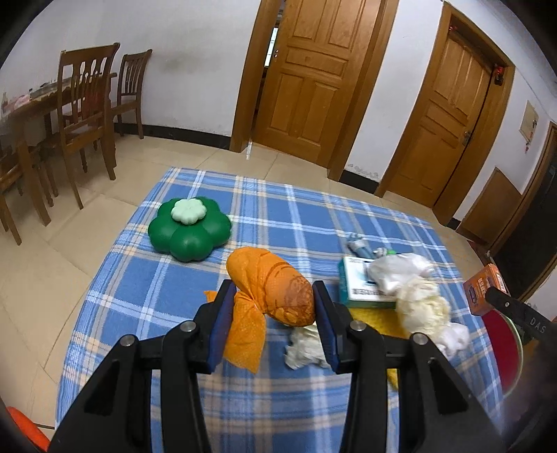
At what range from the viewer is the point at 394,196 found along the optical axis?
187.2cm

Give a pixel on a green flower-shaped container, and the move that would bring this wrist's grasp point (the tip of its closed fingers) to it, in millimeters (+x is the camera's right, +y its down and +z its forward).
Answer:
(190, 231), offset (-88, -33, 77)

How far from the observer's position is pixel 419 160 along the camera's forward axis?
1669 mm

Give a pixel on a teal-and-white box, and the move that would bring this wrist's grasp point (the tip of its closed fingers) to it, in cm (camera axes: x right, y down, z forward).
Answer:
(362, 285), offset (8.2, 1.8, 5.5)

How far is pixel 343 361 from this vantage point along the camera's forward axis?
0.063 metres

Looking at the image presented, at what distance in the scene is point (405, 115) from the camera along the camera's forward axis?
4.155 feet

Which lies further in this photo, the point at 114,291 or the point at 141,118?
the point at 141,118

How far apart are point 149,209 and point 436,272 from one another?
1.507 ft

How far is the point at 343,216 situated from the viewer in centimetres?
34.0

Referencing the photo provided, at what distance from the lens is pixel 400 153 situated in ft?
4.853

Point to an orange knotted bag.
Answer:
(270, 289)

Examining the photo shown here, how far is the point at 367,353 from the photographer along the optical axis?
6.0 centimetres

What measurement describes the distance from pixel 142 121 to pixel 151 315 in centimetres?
228.8

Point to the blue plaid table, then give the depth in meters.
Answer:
[139, 296], 0.166 meters

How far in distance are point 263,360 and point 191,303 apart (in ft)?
0.270

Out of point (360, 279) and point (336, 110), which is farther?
point (336, 110)

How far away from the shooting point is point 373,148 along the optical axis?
1.517m

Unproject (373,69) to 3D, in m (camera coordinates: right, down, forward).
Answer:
(0.709, -1.173, 1.111)

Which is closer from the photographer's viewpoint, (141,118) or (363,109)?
(363,109)

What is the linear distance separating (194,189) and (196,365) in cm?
28.8

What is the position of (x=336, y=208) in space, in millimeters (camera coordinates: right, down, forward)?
(103, -37, 352)
